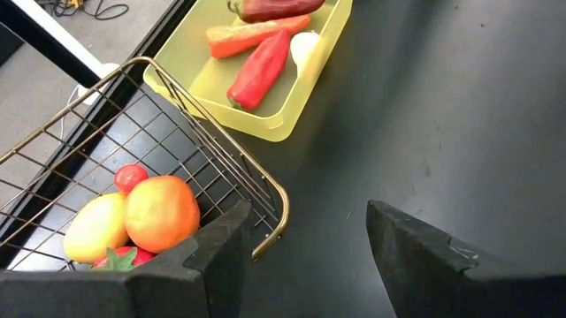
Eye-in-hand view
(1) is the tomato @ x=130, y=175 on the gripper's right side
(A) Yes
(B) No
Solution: (B) No
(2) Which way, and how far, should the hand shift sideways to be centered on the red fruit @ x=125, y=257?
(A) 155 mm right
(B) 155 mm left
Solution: (B) 155 mm left
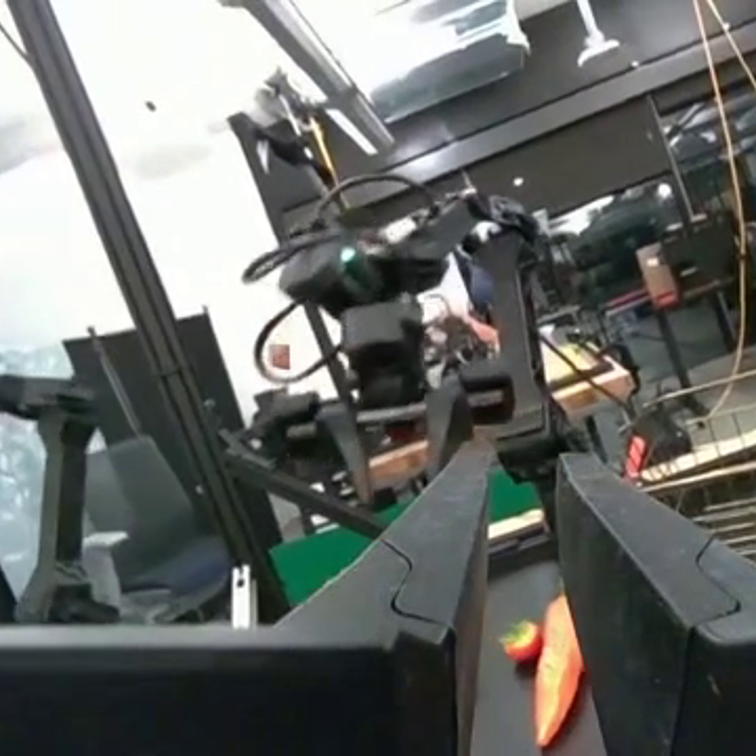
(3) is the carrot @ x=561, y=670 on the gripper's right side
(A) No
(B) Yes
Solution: (B) Yes
